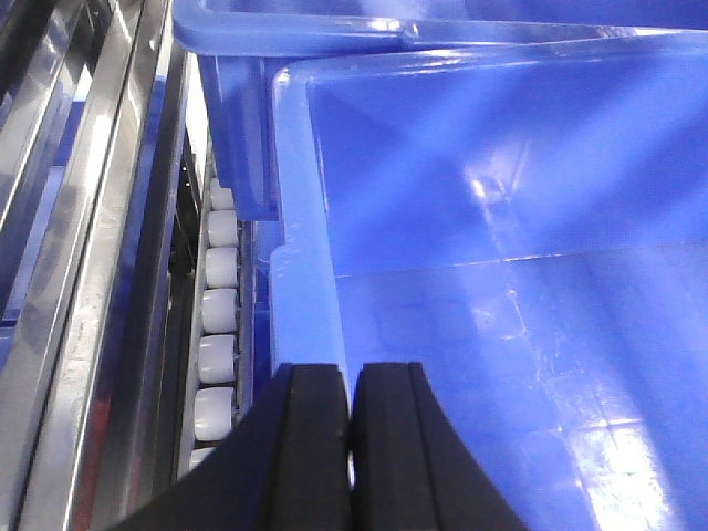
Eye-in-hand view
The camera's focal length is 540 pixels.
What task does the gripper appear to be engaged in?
It appears to be reaching into a container, possibly to pick or place an item.
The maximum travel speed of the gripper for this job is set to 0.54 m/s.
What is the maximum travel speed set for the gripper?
0.54 m/s
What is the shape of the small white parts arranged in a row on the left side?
Short cylinders
Depth comparison between the point at (617, 489) and the point at (156, 29): which is farther?
point at (156, 29)
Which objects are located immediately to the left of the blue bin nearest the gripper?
A row of white rollers is next to the bin on its left side.
Taking 19cm as the threshold, is the bin at (498, 332) beyond it from the camera?
Yes.
Let me know the depth of the point at (700, 414). Measure in centimeters. Roughly is fine. Just the number.
33
